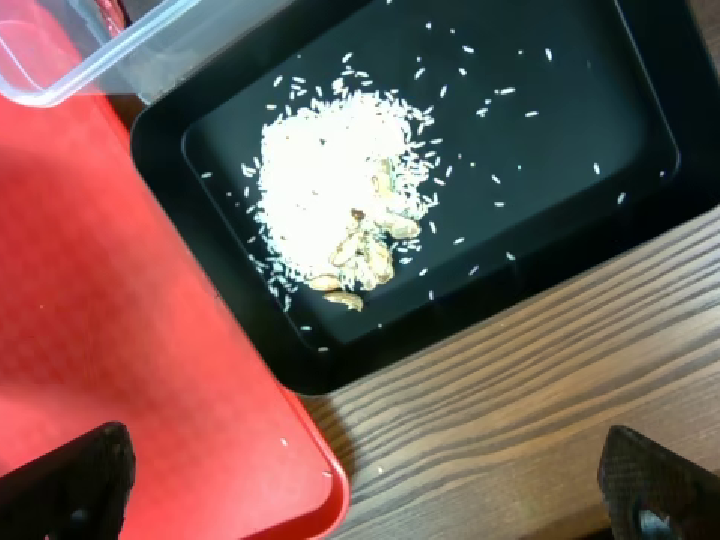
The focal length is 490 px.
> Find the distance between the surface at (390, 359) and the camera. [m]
0.292 metres
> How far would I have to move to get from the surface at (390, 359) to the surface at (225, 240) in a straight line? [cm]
12.4 centimetres
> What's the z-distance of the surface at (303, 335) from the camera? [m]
0.321 metres
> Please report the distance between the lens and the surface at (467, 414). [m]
0.325 metres
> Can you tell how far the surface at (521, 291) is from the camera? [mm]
275 millimetres
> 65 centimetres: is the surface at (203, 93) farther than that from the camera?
no
